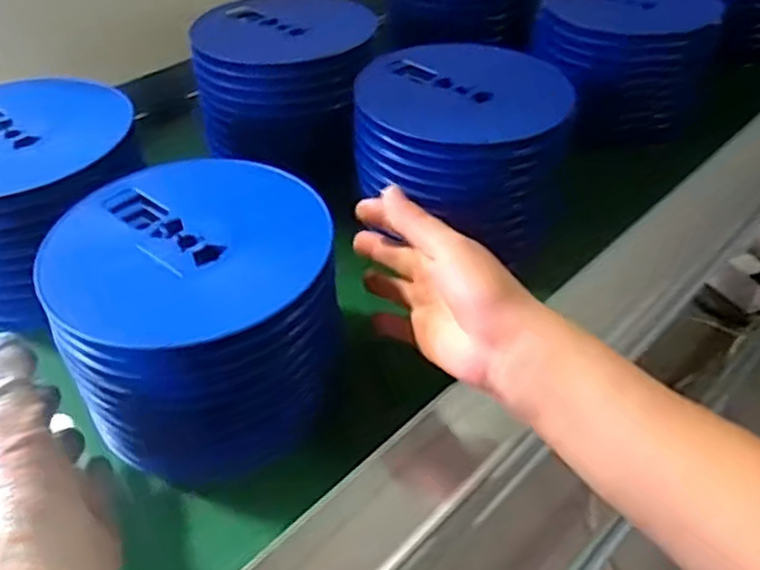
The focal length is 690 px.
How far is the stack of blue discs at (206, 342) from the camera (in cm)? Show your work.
Edge pixels: (187, 160), (187, 487)
Real size: about 20.8 cm
Apparent size = 487 - 160 = 327 px
Distance from the camera = focal length * real size / apparent size = 690 * 20.8 / 327 = 43.9 cm
